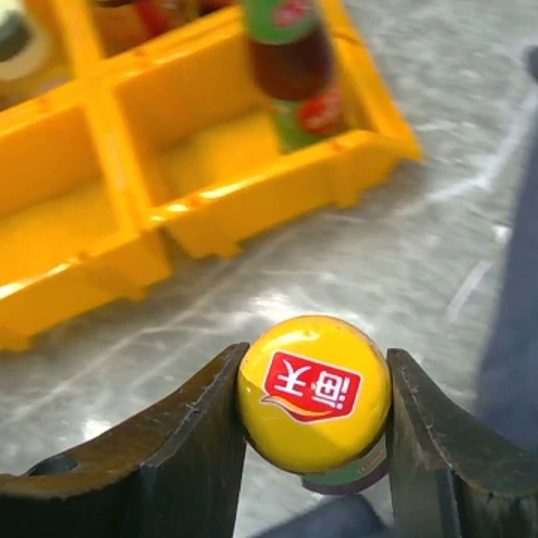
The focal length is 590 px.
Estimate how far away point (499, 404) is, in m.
0.341
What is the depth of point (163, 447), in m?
0.083
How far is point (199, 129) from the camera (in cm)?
44.3
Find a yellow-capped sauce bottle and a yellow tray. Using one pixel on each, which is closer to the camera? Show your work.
Yellow-capped sauce bottle: pixel (290, 45), depth ≈ 30.8 cm
Yellow tray: pixel (35, 209), depth ≈ 44.2 cm
Compare the depths: 30.8 < 44.2
Closer to the camera: yellow-capped sauce bottle
